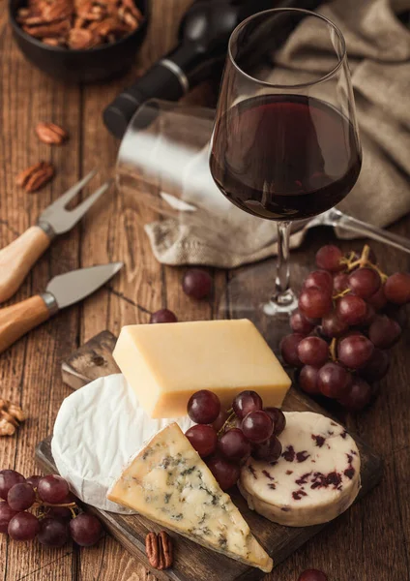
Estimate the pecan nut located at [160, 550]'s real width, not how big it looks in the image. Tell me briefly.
Maybe 1.6 centimetres.
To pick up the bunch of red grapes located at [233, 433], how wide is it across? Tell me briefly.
That'd be about 6.4 centimetres.
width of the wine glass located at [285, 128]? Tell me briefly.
Close to 9.5 centimetres.
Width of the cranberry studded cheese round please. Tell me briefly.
Close to 8.0 centimetres.
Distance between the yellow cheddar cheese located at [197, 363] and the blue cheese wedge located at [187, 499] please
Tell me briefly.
Looks like 10.7 centimetres.
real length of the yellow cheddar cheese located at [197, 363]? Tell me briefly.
I make the yellow cheddar cheese located at [197, 363] about 11.8 centimetres.
